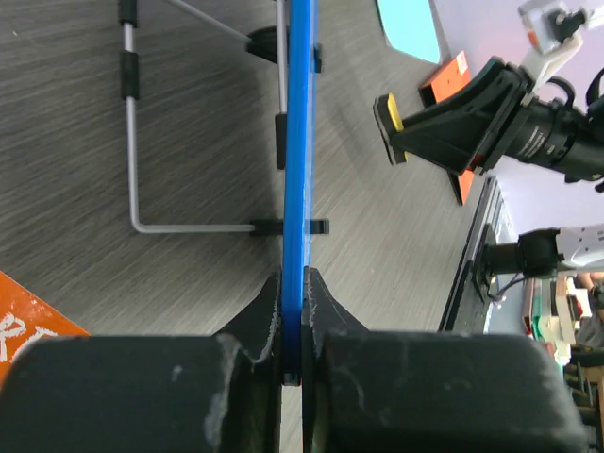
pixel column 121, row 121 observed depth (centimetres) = 22.4
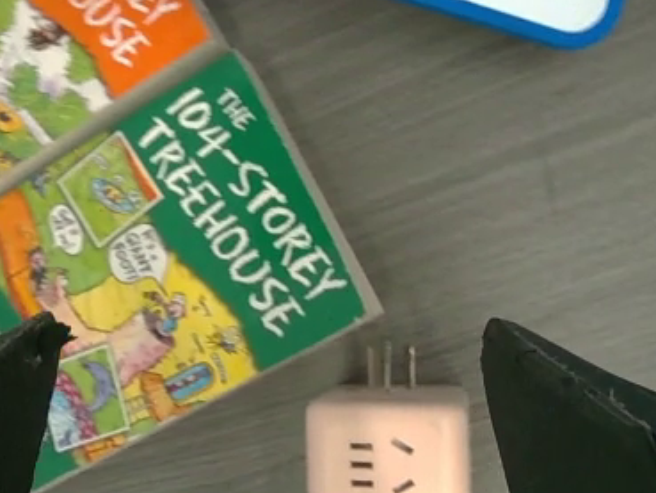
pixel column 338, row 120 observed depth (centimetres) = 31.3
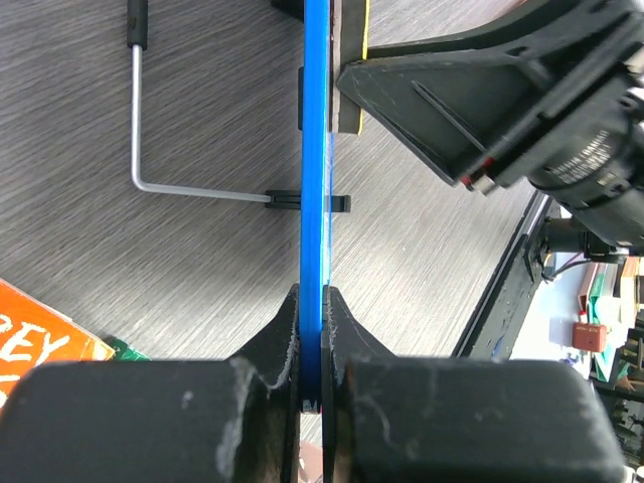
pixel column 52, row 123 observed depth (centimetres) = 19.6
